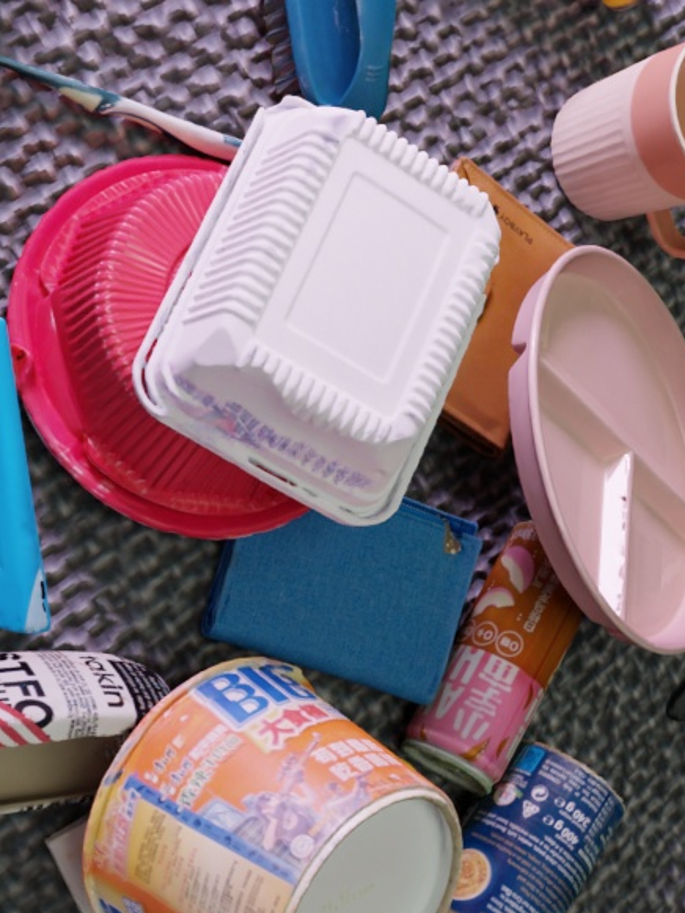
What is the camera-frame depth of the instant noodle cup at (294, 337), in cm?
64.0
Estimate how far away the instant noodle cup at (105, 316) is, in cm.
68.2
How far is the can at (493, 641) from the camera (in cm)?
79.2
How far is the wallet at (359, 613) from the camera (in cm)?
75.0
